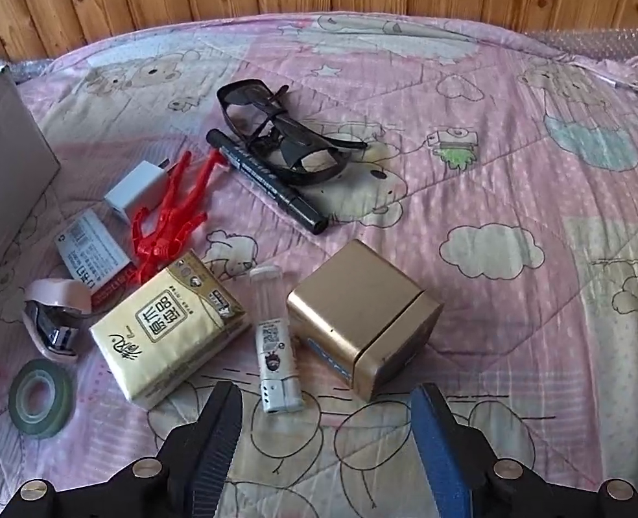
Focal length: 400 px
Q: Measure the white charger located at 131,196 to the pink stapler located at 58,320, straight line.
A: 9.8 centimetres
Q: Of the tissue pack located at 168,332 and the red toy located at 168,228, which one is farther from the camera?
A: the red toy
Q: Please report the distance between the lens and the gold cube located at 366,316.
A: 16.1 centimetres
Q: does the camera sit more than 12 centimetres from the white charger located at 131,196
A: yes
Q: Estimate the true distance between the white tube located at 273,341 and the black marker located at 269,179.
A: 11.5 centimetres
Q: distance camera the black marker located at 269,179
A: 26.1 centimetres
Q: Could you work out the distance between point 87,241 and the tissue pack located at 168,332?
A: 10.9 centimetres
